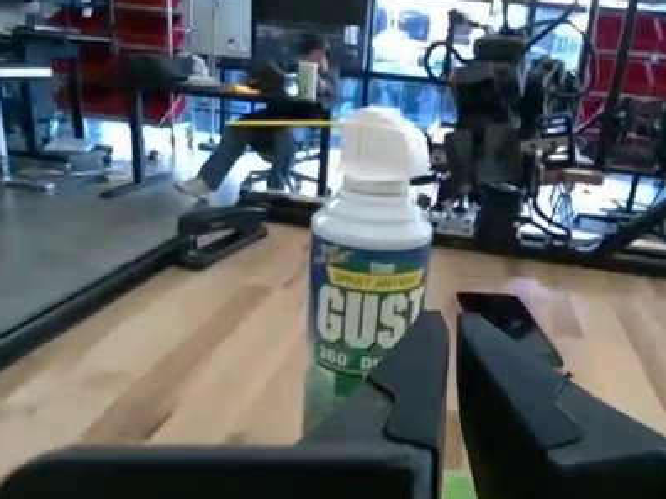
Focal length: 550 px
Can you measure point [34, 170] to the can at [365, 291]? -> Looks like 171 inches.
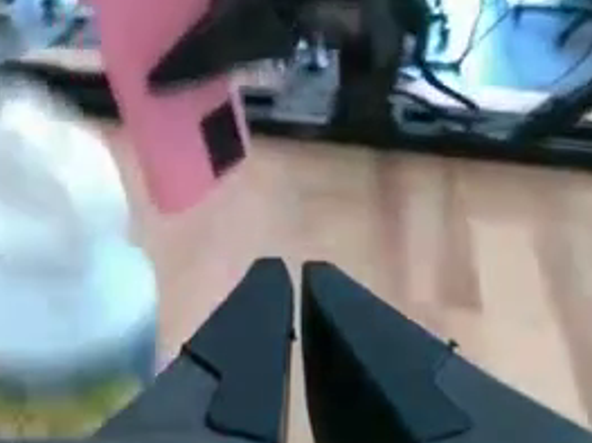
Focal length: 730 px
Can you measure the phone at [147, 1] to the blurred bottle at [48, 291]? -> Looks like 8 inches.
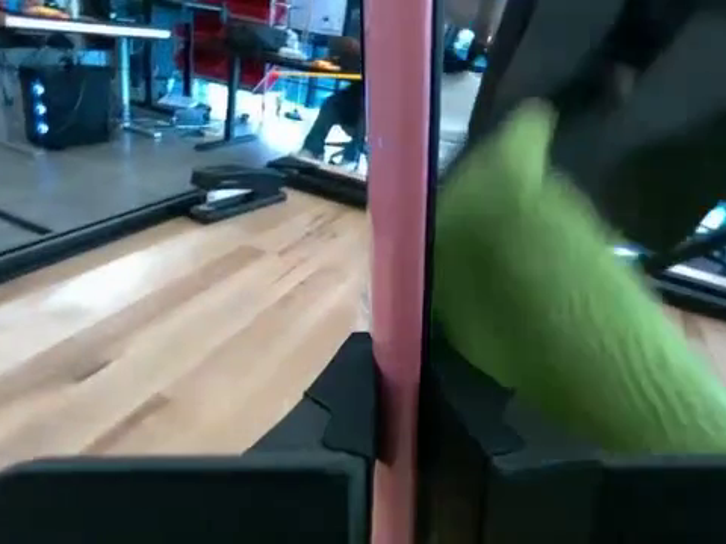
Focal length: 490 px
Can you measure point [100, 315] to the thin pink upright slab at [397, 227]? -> Looks like 15 inches.
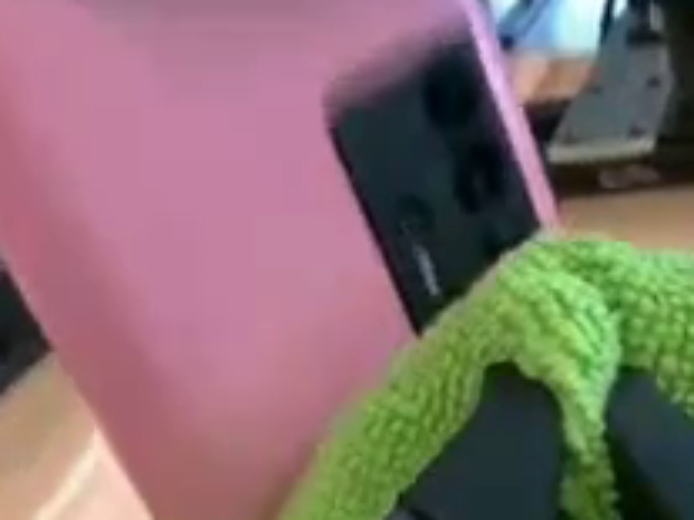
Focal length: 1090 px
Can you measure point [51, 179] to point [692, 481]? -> Looks like 3 inches.
